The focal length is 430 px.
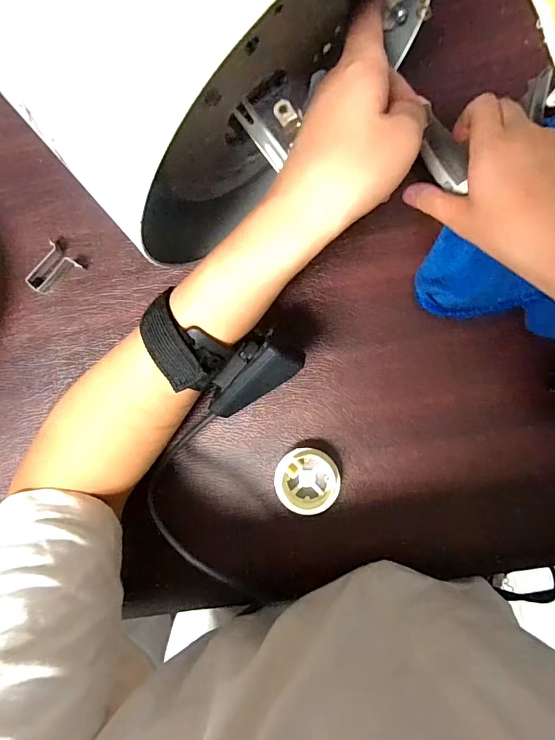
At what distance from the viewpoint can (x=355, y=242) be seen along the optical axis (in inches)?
13.68

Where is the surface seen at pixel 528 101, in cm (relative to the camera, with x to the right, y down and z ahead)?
(20.2, -21.6, 34.3)

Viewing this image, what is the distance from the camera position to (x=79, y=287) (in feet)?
1.182

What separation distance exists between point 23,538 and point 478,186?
342 millimetres

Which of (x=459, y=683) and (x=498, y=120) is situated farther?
(x=498, y=120)

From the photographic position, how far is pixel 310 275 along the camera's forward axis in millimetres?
346

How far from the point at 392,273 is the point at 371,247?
0.028 m

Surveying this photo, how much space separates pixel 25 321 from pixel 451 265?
350 mm

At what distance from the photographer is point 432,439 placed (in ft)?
1.083

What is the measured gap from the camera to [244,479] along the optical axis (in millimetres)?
343

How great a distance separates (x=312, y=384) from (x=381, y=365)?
5.6 cm

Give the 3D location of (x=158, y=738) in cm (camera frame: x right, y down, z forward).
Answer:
(-5.4, 16.9, 19.7)

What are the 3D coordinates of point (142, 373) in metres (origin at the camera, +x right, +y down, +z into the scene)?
(-0.079, 0.002, 0.248)

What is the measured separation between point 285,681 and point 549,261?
0.891ft

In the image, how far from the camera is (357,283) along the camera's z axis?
1.126 ft

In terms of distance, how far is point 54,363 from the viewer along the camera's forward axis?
1.178 ft

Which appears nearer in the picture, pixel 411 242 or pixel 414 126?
pixel 414 126

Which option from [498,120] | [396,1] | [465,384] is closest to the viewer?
[396,1]

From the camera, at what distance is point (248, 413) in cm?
34.3

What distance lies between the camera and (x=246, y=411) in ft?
1.124

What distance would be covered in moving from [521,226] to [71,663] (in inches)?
13.36

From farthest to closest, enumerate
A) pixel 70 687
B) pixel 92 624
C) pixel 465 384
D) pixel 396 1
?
1. pixel 465 384
2. pixel 396 1
3. pixel 92 624
4. pixel 70 687
